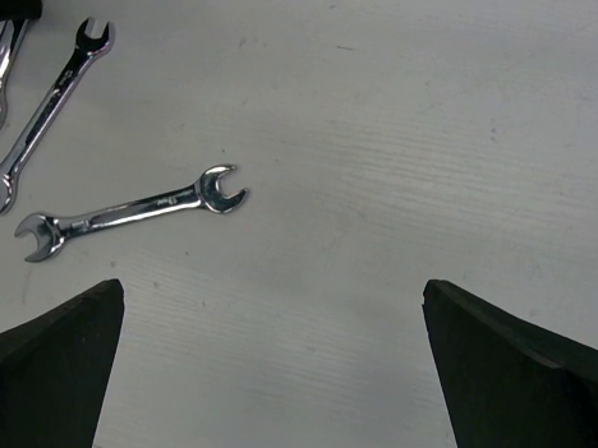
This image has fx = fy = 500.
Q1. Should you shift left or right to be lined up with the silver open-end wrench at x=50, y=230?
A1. left

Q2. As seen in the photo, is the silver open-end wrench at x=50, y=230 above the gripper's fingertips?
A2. yes

